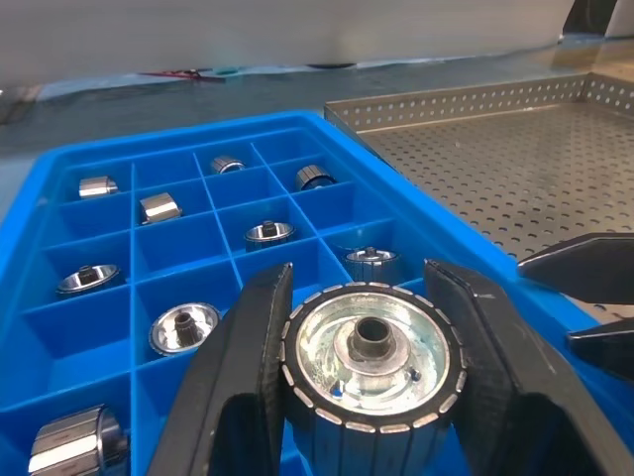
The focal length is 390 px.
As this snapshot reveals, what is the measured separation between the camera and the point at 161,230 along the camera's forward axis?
0.246 m

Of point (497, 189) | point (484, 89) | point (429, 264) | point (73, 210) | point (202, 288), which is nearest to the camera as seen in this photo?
point (429, 264)

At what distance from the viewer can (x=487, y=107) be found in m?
0.526

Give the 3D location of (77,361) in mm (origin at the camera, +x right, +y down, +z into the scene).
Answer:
(-125, 63, 200)

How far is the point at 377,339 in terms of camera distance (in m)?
0.080

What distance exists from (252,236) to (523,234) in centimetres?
20.1

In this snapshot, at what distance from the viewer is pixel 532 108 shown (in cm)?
54.6

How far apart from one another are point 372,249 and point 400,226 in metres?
0.022

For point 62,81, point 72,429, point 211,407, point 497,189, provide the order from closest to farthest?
point 211,407
point 72,429
point 497,189
point 62,81

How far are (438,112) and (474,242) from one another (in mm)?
368

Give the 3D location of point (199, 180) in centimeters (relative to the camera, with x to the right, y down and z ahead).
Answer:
(-9.0, -4.5, 29.5)

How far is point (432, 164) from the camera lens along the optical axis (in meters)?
0.403

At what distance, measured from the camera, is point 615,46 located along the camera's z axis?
34.15 inches

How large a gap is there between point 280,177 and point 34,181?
0.173m

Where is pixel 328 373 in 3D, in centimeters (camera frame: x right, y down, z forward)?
(0.2, 2.5, 7.3)

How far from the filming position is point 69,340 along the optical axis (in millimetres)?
199

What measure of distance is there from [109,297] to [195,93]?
0.537 metres

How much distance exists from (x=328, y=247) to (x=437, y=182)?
191 millimetres

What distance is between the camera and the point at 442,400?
68 millimetres

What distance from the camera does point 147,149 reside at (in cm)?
33.6

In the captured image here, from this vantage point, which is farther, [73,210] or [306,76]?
[306,76]

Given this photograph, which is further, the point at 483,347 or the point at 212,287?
the point at 212,287

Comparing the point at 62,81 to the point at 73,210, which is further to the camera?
the point at 62,81
